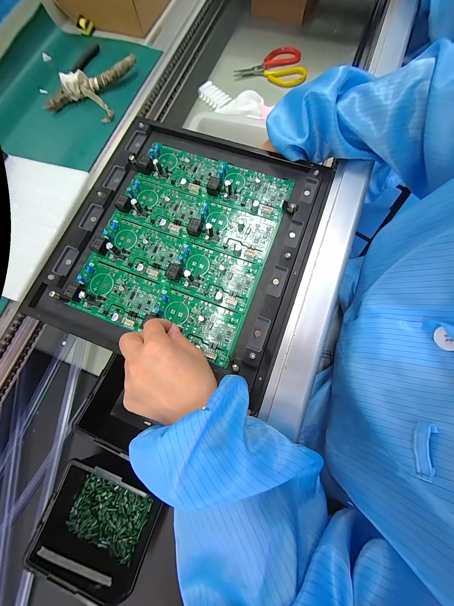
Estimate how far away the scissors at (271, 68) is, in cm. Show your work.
Opposite edges: (234, 75), (301, 54)
True span across the line of sight: about 16.8 cm
Span in the image = sqrt((301 - 234)^2 + (75 - 54)^2) = 70 px
Focal length: about 210 px
Distance = focal length * true span / span in the image = 210 * 16.8 / 70 = 50.4 cm
